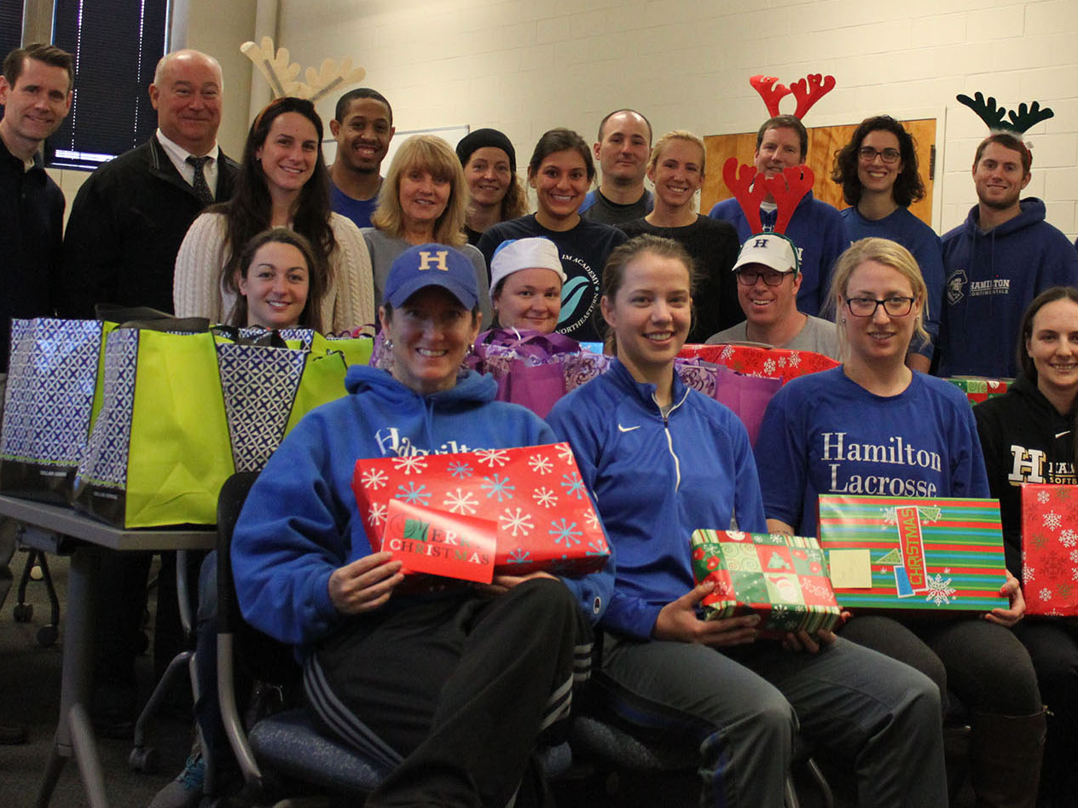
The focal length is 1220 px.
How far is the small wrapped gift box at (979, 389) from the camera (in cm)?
342.6
